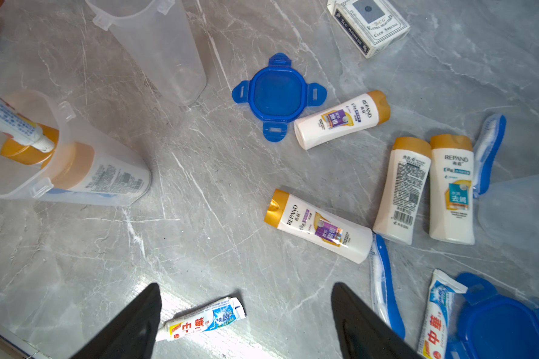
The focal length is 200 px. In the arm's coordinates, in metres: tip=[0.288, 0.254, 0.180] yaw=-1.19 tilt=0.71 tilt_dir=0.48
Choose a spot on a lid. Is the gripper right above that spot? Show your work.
Lid: pixel (277, 94)
Spot straight below the gripper: (258, 254)
Offset right in the picture ~ 0.028 m
Offset up in the picture ~ 0.205 m
Picture right, in the arm's axes = (cos(yaw), sin(yaw)) = (cos(-1.19), sin(-1.19)) = (0.372, -0.928)
Picture up, in the arm's axes = (-sin(yaw), cos(yaw)) = (0.928, 0.372)
Move = offset right * picture right + offset up * picture up = 0.028 * (0.372, -0.928) + 0.205 * (0.928, 0.372) = (0.201, 0.050) m
Goal = tip + move = (0.288, 0.254) + (0.201, 0.050) = (0.489, 0.304) m
Length of the move = sqrt(0.201**2 + 0.050**2) = 0.207 m
Lined up (within 0.02 m)? 0.207 >= 0.02, so no
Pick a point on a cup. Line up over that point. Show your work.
Cup: pixel (40, 188)
Spot straight below the gripper: (258, 254)
Offset right in the picture ~ -0.155 m
Offset up in the picture ~ 0.054 m
Picture right, in the arm's axes = (cos(yaw), sin(yaw)) = (cos(-1.19), sin(-1.19)) = (0.372, -0.928)
Picture up, in the arm's axes = (-sin(yaw), cos(yaw)) = (0.928, 0.372)
Move = offset right * picture right + offset up * picture up = -0.155 * (0.372, -0.928) + 0.054 * (0.928, 0.372) = (-0.008, 0.164) m
Goal = tip + move = (0.288, 0.254) + (-0.008, 0.164) = (0.280, 0.418) m
Length of the move = sqrt((-0.008)**2 + 0.164**2) = 0.164 m
Lined up before the move (within 0.02 m)? 0.164 >= 0.02, so no
